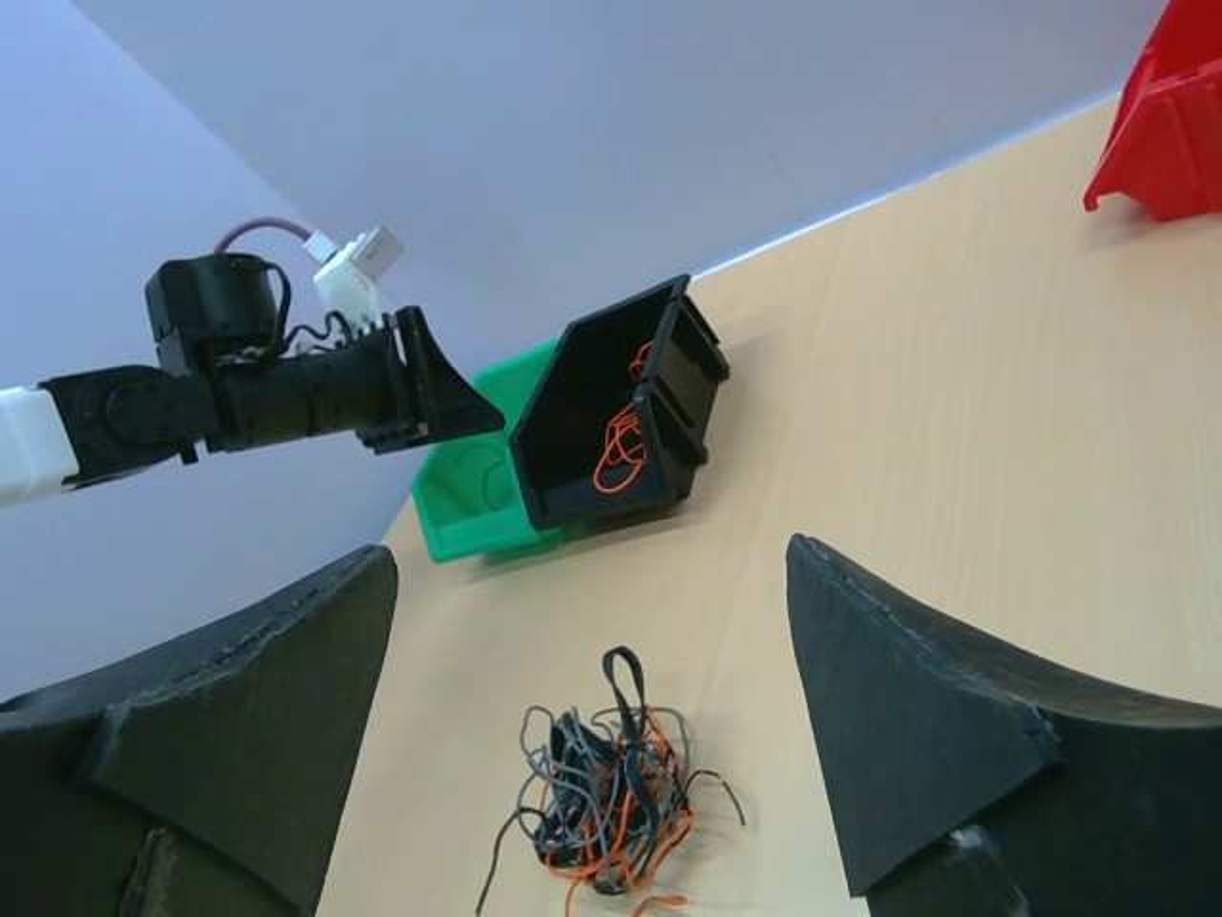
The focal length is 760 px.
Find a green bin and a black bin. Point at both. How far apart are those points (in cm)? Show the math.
Green bin: pixel (464, 491), depth ≈ 63.2 cm
Black bin: pixel (592, 381), depth ≈ 61.7 cm
Gap across the image ≈ 14.1 cm
Depth gap = 63.2 - 61.7 = 1.5 cm
Straight-line distance = sqrt(gap across the image^2 + depth gap^2) = sqrt(14.1^2 + 1.5^2) = 14.2 cm
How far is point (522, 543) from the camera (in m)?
0.550
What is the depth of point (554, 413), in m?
0.568
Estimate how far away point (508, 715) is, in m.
0.469
